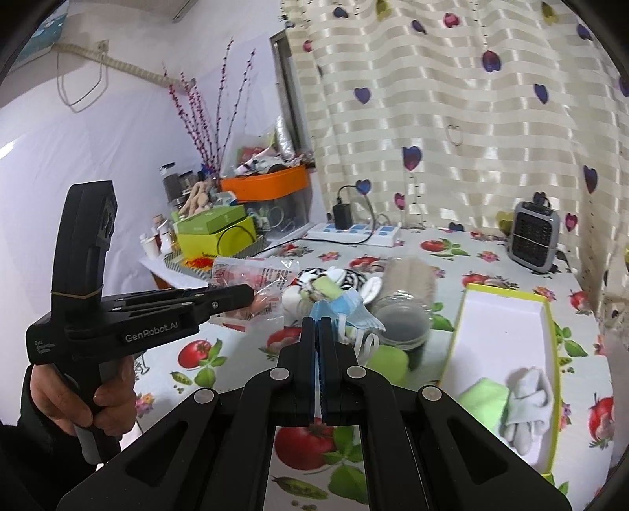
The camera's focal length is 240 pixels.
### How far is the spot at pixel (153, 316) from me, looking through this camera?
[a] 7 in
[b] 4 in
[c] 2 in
b

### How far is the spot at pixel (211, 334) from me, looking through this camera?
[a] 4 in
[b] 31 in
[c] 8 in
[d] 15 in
d

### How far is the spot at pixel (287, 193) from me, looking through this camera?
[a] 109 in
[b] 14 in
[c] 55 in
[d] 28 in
d

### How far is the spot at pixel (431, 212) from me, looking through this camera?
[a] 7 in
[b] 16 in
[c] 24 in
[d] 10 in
c

